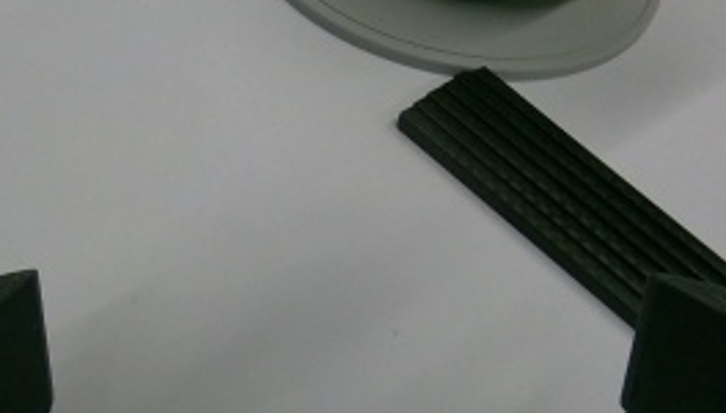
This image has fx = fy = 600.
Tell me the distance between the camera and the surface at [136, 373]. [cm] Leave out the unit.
12.6

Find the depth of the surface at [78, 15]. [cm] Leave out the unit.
19.0

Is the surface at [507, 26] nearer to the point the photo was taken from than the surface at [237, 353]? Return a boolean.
false

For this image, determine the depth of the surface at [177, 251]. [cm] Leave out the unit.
14.6

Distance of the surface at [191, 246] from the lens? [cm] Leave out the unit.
14.7

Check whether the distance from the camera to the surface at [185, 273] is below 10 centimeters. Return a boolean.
false

